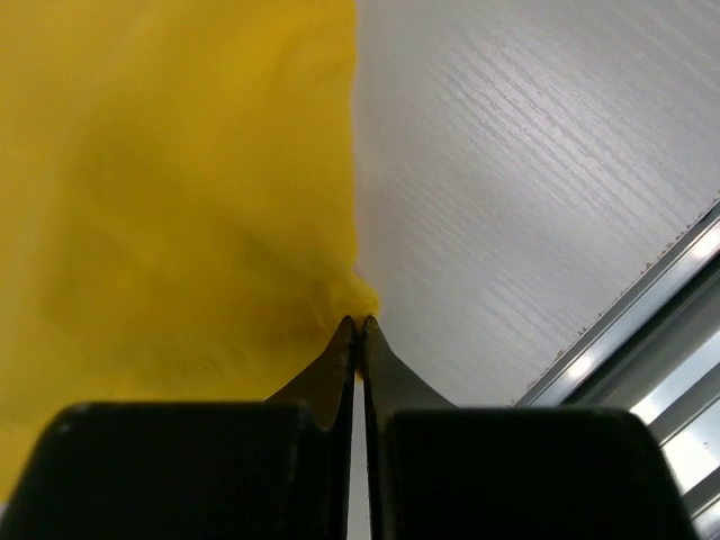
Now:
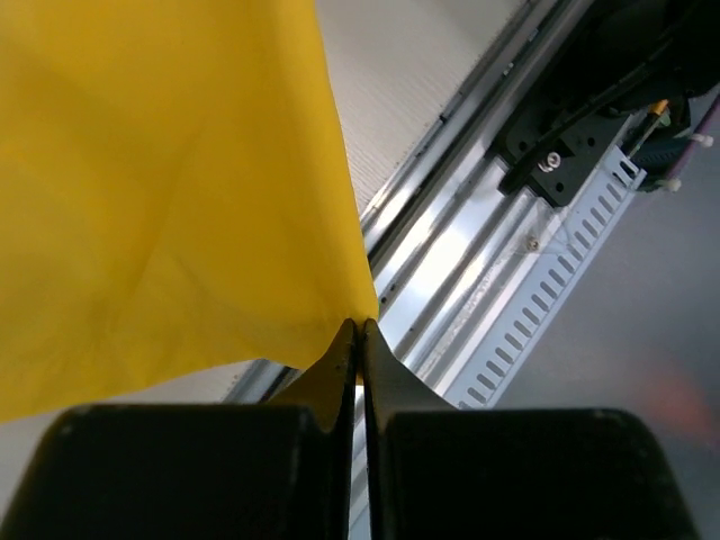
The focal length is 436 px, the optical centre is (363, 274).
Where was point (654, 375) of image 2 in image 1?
out of view
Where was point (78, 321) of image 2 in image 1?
hidden
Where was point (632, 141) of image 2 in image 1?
out of view
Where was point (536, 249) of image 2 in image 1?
out of view
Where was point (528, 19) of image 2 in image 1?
out of view
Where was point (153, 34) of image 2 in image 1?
[235, 89]
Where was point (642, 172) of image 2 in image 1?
out of view
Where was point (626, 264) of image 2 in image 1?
out of view
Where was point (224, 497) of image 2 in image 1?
on the gripper
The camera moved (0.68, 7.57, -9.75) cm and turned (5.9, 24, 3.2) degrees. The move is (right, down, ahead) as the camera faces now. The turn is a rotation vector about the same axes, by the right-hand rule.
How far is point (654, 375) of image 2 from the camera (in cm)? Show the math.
Match in image 1: out of view, so can't triangulate
Depth ≈ 36.1 cm
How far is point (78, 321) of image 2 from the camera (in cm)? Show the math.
Match in image 1: hidden, so can't triangulate
Depth ≈ 21.6 cm
